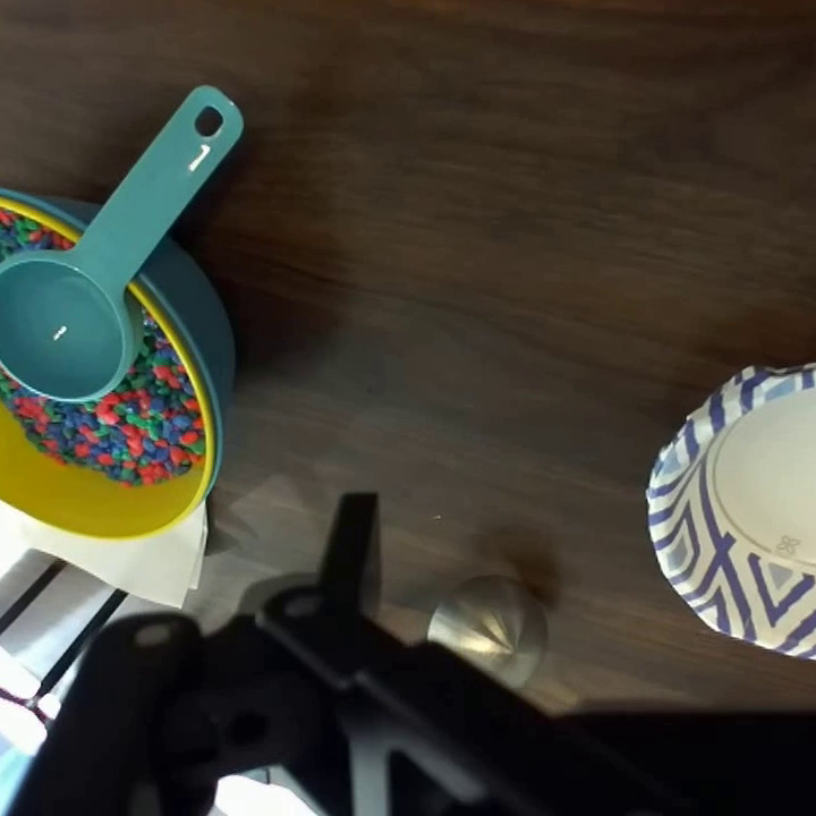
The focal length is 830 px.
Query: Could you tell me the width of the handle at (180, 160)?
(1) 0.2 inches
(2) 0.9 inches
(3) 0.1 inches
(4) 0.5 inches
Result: 2
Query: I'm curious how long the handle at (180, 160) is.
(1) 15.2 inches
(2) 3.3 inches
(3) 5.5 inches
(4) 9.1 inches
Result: 2
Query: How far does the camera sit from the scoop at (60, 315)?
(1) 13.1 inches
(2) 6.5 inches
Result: 1
